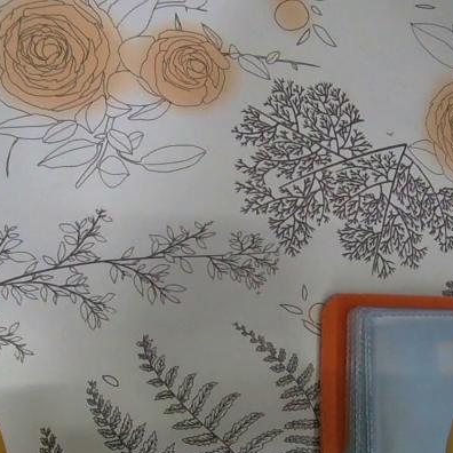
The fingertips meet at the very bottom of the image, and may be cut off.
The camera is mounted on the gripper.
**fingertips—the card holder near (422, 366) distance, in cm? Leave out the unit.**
7.6

